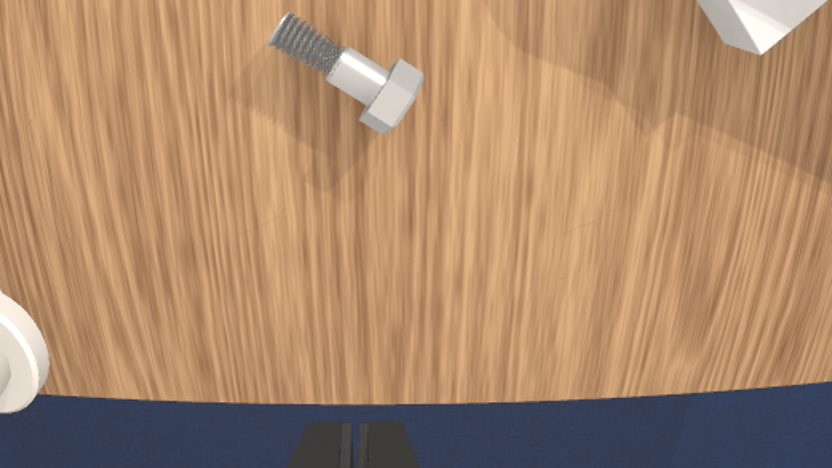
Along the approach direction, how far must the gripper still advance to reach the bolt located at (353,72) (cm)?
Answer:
23.9 cm
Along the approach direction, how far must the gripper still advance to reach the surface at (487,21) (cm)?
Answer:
26.3 cm
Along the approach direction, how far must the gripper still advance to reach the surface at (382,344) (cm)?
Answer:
26.3 cm
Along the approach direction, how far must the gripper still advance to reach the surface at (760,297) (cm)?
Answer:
25.8 cm
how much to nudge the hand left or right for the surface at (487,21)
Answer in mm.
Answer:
Right 56 mm
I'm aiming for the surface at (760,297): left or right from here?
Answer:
Right
